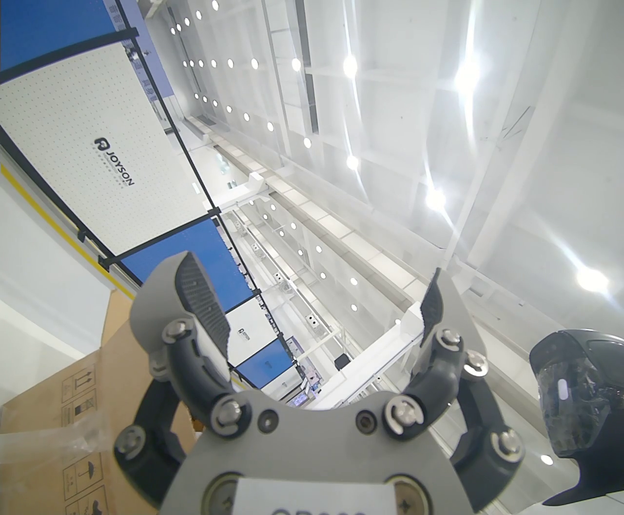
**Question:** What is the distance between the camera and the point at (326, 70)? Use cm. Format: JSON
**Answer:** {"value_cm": 515}

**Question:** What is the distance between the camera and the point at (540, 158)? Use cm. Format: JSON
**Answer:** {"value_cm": 313}

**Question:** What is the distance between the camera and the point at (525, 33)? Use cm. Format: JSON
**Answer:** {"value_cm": 255}

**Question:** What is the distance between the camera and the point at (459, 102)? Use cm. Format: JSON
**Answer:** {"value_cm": 367}

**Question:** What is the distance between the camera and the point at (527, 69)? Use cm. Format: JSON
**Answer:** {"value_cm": 277}

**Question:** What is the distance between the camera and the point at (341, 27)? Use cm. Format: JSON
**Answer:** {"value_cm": 434}

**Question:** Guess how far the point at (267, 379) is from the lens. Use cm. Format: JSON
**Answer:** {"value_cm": 496}

